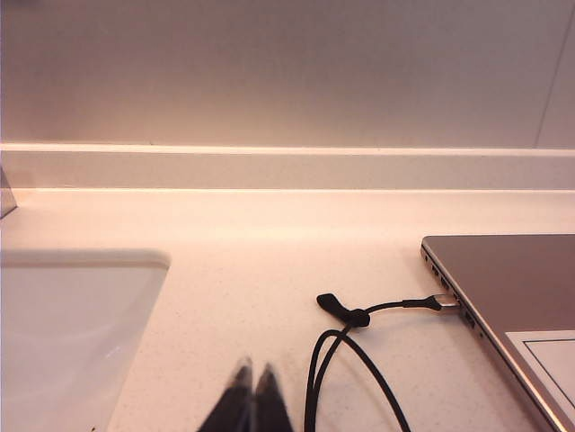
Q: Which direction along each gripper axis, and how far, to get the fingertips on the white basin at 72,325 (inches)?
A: 5.9 in left, 5.0 in down, 5.9 in forward
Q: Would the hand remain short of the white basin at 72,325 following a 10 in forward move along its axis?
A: no
